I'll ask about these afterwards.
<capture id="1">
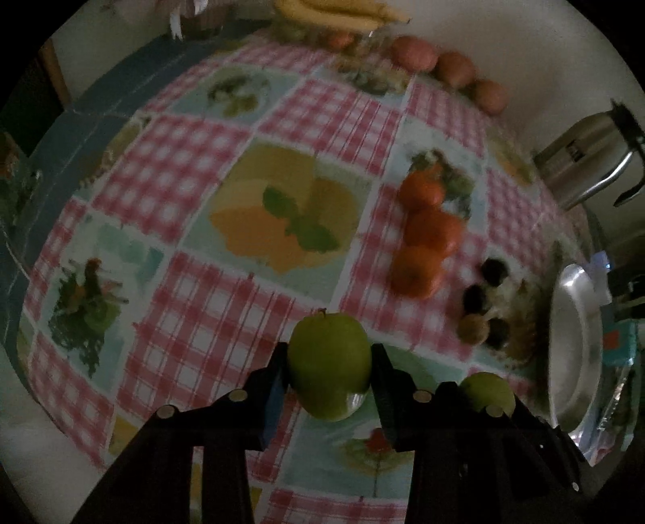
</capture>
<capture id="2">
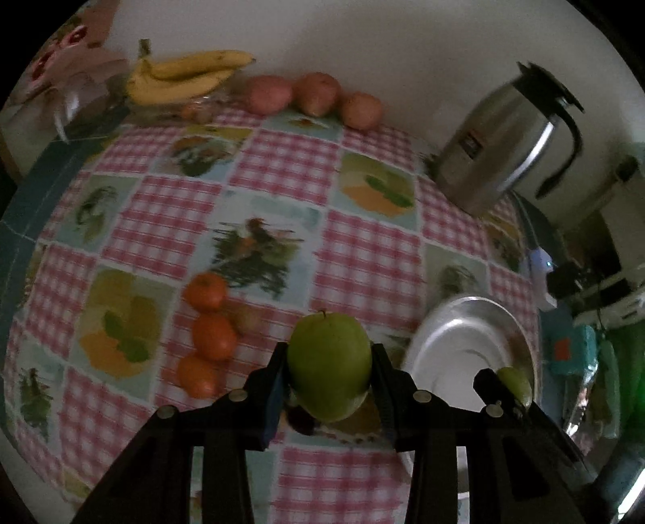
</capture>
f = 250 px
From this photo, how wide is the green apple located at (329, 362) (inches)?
The green apple located at (329, 362) is roughly 1.3 inches across.
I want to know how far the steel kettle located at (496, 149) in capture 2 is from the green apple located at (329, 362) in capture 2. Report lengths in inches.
The steel kettle located at (496, 149) in capture 2 and the green apple located at (329, 362) in capture 2 sit about 13.6 inches from each other.
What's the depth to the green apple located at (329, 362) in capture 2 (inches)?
The photo places the green apple located at (329, 362) in capture 2 at a depth of 3.5 inches.
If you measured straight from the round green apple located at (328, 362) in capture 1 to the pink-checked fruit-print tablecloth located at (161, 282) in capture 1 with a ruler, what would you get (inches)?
The segment joining the round green apple located at (328, 362) in capture 1 and the pink-checked fruit-print tablecloth located at (161, 282) in capture 1 has a length of 5.1 inches.
